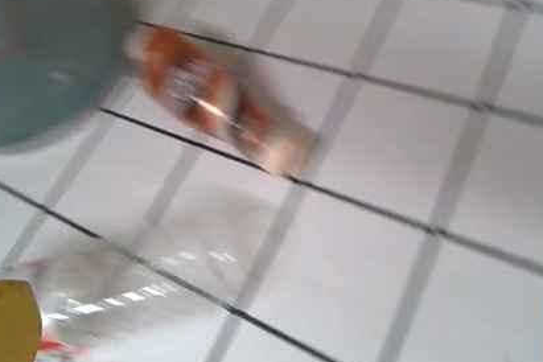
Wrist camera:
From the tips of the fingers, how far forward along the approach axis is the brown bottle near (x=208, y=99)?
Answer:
282 mm
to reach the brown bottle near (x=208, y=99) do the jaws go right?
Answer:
no
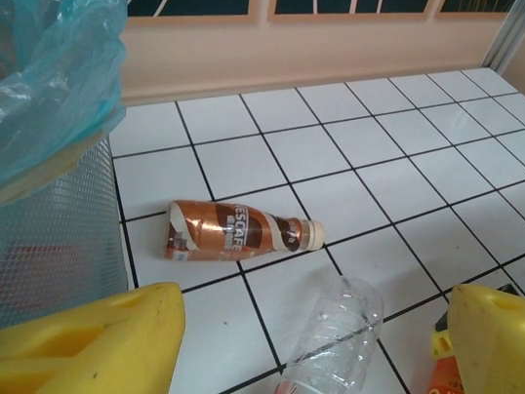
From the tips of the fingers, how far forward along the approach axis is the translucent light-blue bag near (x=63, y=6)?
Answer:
119 mm
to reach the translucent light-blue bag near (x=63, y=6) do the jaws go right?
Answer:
no
